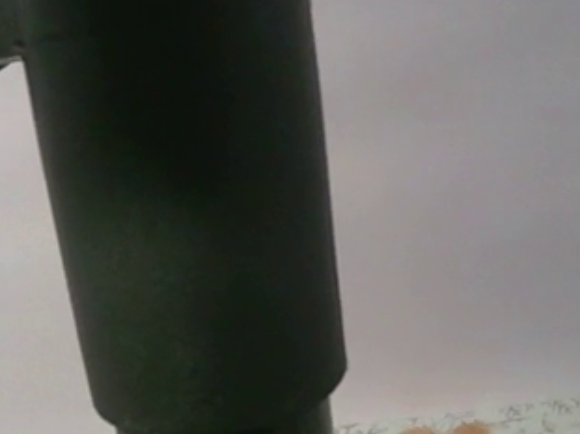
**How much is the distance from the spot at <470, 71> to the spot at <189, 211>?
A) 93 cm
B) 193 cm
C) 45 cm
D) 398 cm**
C

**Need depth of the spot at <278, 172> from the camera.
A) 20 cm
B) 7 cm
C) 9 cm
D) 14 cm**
B

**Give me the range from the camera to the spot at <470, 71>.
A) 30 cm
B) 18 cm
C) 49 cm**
C

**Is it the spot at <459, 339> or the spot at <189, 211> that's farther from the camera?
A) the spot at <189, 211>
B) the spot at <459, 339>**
B

